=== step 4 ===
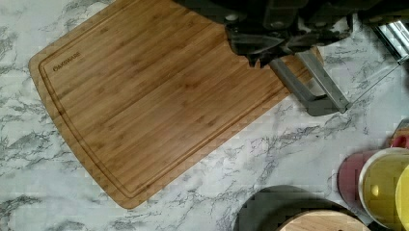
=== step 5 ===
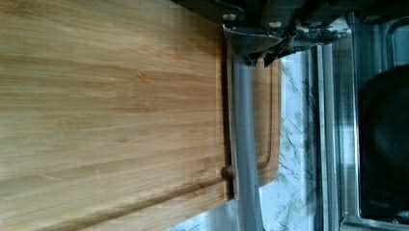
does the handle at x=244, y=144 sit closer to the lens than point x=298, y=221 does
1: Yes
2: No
1
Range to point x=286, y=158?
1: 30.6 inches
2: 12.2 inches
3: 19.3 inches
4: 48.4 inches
2
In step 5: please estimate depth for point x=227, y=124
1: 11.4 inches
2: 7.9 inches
2
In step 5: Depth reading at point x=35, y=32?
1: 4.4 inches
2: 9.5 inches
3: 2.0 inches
1
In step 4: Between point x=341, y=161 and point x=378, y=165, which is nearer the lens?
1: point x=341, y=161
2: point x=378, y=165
2
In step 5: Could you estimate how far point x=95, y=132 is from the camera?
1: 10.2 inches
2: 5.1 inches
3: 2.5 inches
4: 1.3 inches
2
